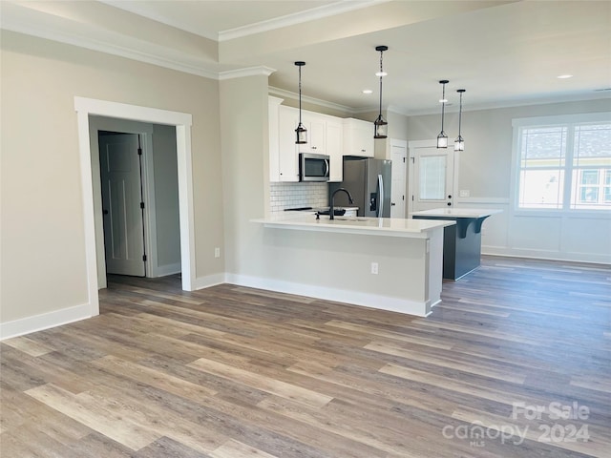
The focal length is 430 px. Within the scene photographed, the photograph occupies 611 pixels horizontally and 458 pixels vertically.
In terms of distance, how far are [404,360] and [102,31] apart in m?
3.80

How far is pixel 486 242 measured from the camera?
7.90 m

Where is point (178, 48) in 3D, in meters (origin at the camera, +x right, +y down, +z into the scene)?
(-1.32, -1.87, 4.46)

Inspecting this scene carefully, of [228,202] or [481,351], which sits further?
[228,202]

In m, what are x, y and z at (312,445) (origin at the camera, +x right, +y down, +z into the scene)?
(0.04, 1.10, 2.19)

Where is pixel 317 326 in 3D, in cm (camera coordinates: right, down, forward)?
(11, 91, 399)

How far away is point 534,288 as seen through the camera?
5.29 m

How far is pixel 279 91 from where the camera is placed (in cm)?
628

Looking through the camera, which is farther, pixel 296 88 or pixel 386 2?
pixel 296 88

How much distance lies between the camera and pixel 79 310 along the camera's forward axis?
166 inches

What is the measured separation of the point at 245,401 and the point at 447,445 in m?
1.17

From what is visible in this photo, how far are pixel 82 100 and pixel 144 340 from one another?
233 cm

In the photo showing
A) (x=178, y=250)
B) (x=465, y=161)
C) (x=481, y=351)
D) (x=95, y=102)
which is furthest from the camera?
(x=465, y=161)

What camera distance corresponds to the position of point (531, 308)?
4480 mm

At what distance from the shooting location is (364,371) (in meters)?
3.04

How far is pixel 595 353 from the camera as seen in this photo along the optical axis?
3.31 m

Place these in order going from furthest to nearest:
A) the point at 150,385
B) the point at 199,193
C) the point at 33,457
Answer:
the point at 199,193
the point at 150,385
the point at 33,457

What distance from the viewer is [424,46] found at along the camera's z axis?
4262 millimetres

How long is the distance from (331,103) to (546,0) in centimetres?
449

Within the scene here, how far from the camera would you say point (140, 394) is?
272 cm

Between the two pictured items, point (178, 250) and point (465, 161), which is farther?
point (465, 161)

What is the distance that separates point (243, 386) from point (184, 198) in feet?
9.79

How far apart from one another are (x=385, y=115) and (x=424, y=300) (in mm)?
4442
